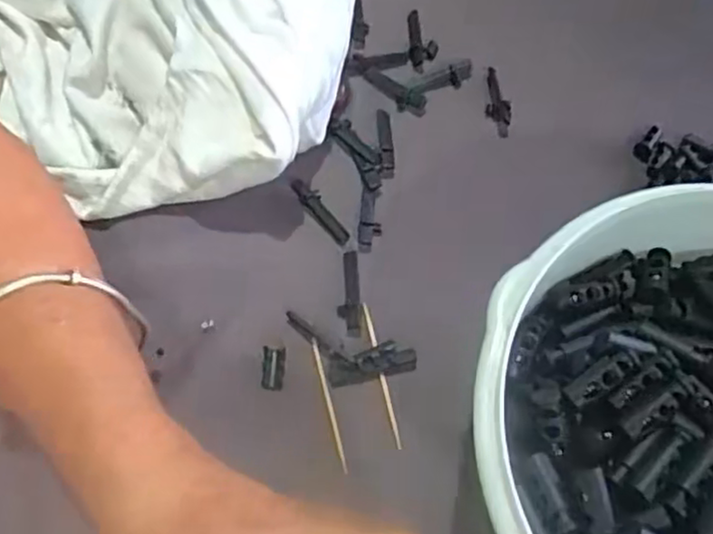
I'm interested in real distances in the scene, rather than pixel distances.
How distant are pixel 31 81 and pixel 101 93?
1.11 inches

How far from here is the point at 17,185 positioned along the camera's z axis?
0.836 ft

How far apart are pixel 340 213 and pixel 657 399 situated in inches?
6.16

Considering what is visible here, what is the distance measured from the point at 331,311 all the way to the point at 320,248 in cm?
3.1

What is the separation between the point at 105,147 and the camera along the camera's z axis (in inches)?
12.10

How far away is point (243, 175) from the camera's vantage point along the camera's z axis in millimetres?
286

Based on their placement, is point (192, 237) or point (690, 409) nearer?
point (690, 409)

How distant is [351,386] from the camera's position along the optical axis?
27.7cm

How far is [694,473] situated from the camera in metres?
0.193

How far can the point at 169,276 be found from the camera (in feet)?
0.973

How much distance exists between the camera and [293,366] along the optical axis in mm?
278

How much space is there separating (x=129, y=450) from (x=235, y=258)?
119mm

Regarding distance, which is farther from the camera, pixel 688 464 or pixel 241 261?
pixel 241 261

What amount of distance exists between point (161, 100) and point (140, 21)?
38 mm

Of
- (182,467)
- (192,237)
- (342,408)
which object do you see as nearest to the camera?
(182,467)

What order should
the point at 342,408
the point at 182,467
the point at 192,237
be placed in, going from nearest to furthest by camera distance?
1. the point at 182,467
2. the point at 342,408
3. the point at 192,237

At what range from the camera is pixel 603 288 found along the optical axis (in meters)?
0.240

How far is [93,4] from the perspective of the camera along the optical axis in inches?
12.40

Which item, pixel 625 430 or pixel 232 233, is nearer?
pixel 625 430

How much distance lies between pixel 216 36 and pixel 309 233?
0.297 ft

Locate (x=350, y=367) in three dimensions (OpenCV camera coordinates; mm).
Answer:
(-2, 41, 277)

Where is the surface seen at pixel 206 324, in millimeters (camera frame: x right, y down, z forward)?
(-61, 24, 285)

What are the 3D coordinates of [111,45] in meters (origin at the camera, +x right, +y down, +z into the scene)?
(-0.109, -0.099, 0.311)
